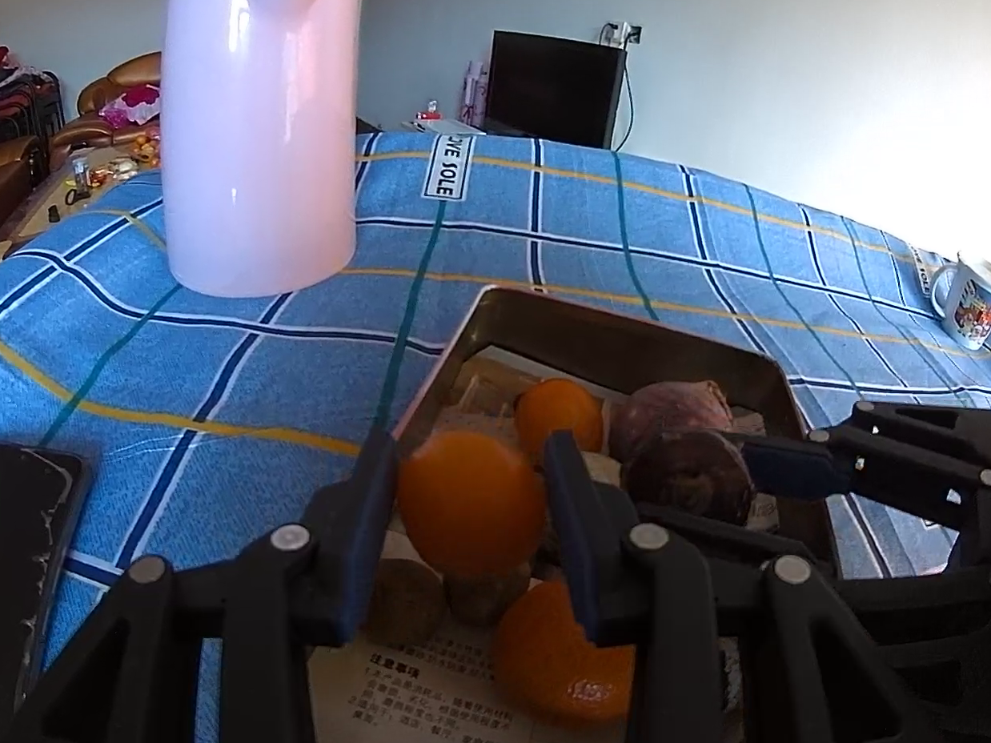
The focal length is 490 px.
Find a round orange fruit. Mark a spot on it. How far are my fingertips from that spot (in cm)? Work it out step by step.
Where the fingertips would meet: at (467, 448), depth ≈ 13.1 cm
Round orange fruit: at (551, 407), depth ≈ 18.4 cm
Forward = object depth - fingertip depth = 18.4 - 13.1 = 5.3 cm
Right of the fingertips ≈ 3.2 cm
Down from the fingertips ≈ -0.2 cm
Total distance = √(forward² + right² + down²) = √(5.3² + 3.2² + (-0.2)²) = 6.2 cm
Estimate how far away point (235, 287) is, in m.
0.272
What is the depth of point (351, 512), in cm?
8.5
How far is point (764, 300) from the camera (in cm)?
35.9
